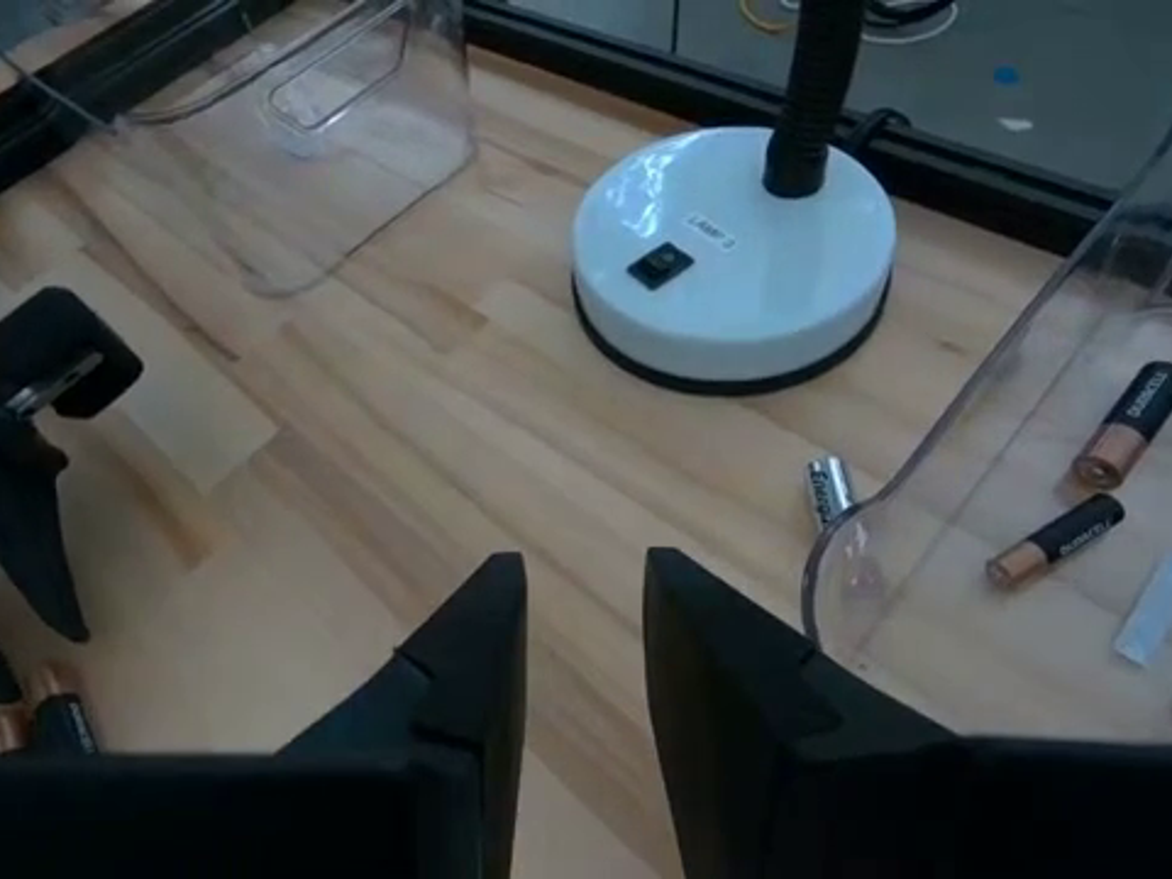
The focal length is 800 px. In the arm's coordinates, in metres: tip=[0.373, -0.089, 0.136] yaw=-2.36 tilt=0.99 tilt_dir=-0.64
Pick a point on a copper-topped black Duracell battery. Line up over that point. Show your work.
Copper-topped black Duracell battery: pixel (1151, 399)
Going straight down, the gripper lands at: (643, 794)
Offset right in the image ≈ 0.169 m
Offset up in the image ≈ 0.105 m
Image right, in the arm's axes = (cos(yaw), sin(yaw)) = (cos(-2.36), sin(-2.36)) = (-0.710, -0.704)
Image up, in the arm's axes = (-sin(yaw), cos(yaw)) = (0.704, -0.710)
Move = offset right * image right + offset up * image up = 0.169 * (-0.710, -0.704) + 0.105 * (0.704, -0.710) = (-0.046, -0.194) m
New position = tip + move = (0.373, -0.089) + (-0.046, -0.194) = (0.327, -0.283) m
Distance to move = sqrt((-0.046)^2 + (-0.194)^2) = 0.199 m
Lined up already (within 0.02 m)? 0.199 >= 0.02, so no
